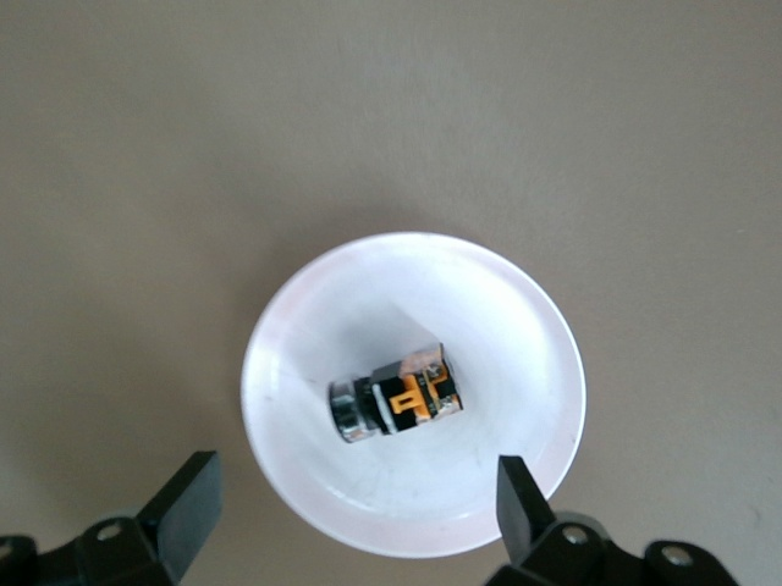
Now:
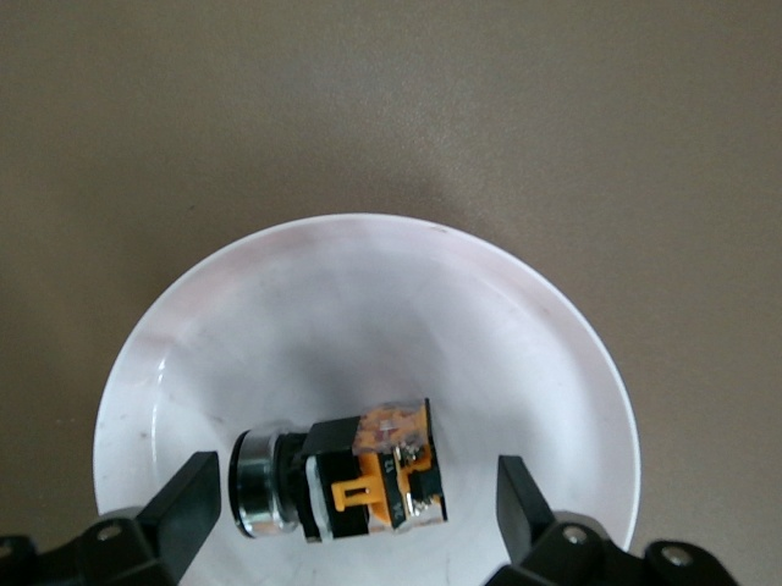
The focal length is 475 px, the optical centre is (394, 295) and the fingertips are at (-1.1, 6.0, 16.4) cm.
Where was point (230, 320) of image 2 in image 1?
[310, 316]
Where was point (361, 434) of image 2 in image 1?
[402, 368]
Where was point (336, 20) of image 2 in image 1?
[341, 120]
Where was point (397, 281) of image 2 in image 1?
[409, 272]
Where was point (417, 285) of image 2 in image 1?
[422, 272]
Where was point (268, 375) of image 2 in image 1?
[338, 346]
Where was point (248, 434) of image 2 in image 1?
[334, 383]
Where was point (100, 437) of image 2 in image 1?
[245, 401]
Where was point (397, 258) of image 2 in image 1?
[406, 258]
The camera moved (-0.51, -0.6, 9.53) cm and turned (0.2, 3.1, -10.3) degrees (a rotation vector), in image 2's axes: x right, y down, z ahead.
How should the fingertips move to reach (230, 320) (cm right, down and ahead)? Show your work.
In image 1: (310, 316)
Lens distortion: small
Corrected for the turn = (310, 316) rotated by (-0.2, -3.1, 10.3) degrees = (281, 300)
Shift in x = 281 − 230 = 51 px
Pixels from centre = 281 − 394 = -113 px
Depth = (focal length × move right − pixels from centre × move ahead) / shift = (475 × (-0.51) − (-113) × 9.53) / 51 = (-242.25 − (-1076.89)) / 51 = 834.64 / 51 = 16.4 cm
Right of the camera = (x − centre x) × depth / focal length = (230 − 394) × 16.4 / 475 = -5.7 cm
Down from the camera = (y − centre y) × depth / focal length = (320 − 295) × 16.4 / 475 = 0.9 cm
From the fingertips = (right, down, depth) − fingertips = (-5.7, 0.9, 16.4) − (-1.1, 6.0, 16.4) = (-4.6, -5.1, 0.0) cm
If I closed now, would that point be between the fingertips? no
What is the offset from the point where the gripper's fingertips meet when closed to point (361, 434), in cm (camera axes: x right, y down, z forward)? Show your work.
In image 1: (402, 368)
Lens distortion: small
Corrected for the turn = (402, 368) rotated by (-0.2, -3.1, 10.3) degrees = (363, 368)
Shift in y = 368 − 434 = -66 px
Pixels from centre = 368 − 295 = 73 px
Depth = (focal length × move down − pixels from centre × move ahead) / shift = (475 × (-0.6) − 73 × 9.53) / (-66) = (-285 − 695.69) / (-66) = -980.69 / (-66) = 14.9 cm
Right of the camera = (x − centre x) × depth / focal length = (361 − 394) × 14.9 / 475 = -1.0 cm
Down from the camera = (y − centre y) × depth / focal length = (434 − 295) × 14.9 / 475 = 4.4 cm
From the fingertips = (right, down, depth) − fingertips = (-1.0, 4.4, 14.9) − (-1.1, 6.0, 16.4) = (0.1, -1.6, -1.5) cm
If I closed now, would that point be between the fingertips? maybe
